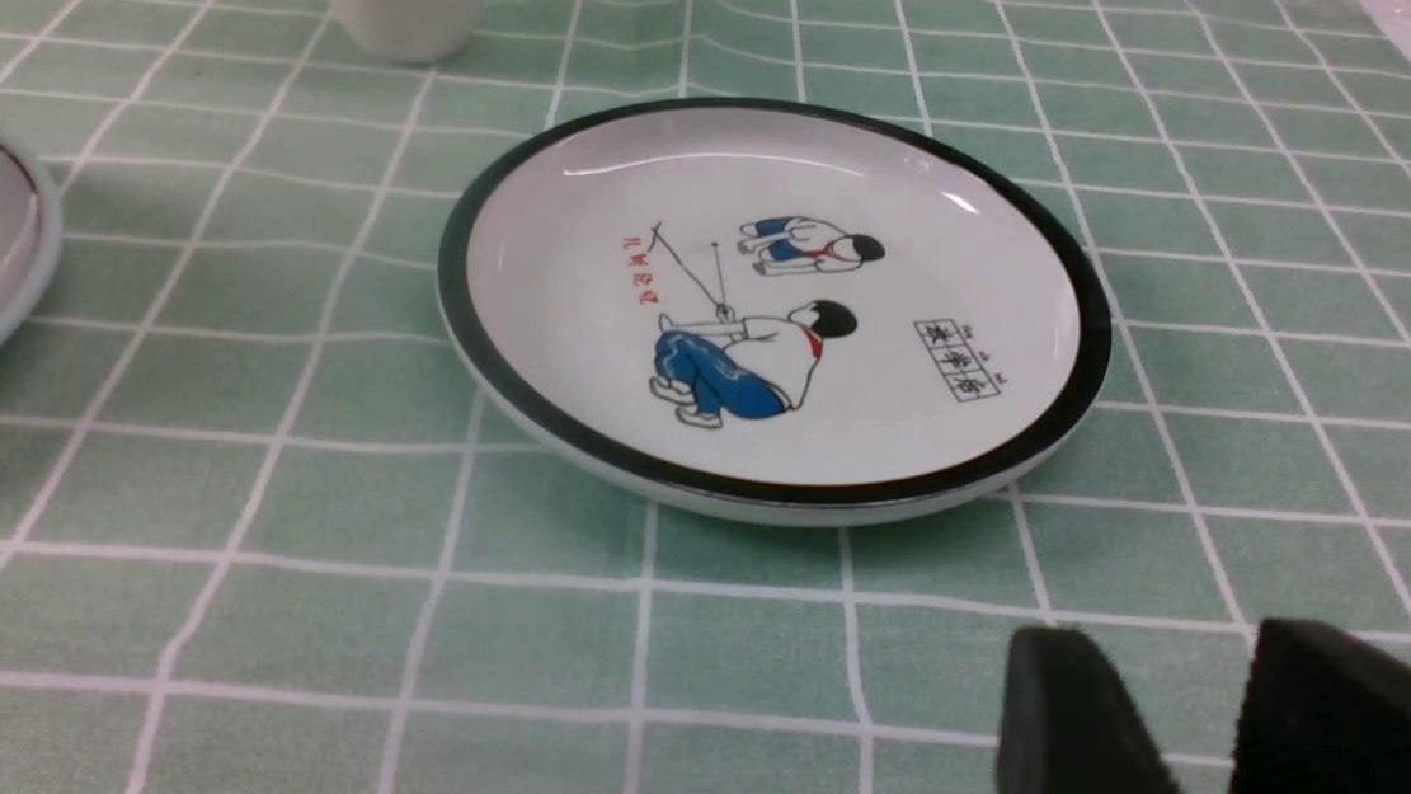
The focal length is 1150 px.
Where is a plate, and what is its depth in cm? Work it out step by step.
Location: (779, 314)
Endpoints: (438, 269), (1108, 356)
Size in the image = sqrt((1108 - 438)**2 + (356 - 269)**2) = 676 px
Real size ~ 19.0 cm
Distance = focal length * real size / size in the image = 1150 * 19.0 / 676 = 32.3 cm
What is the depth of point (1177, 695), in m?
0.271
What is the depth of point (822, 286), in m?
0.362
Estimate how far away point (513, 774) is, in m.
0.236
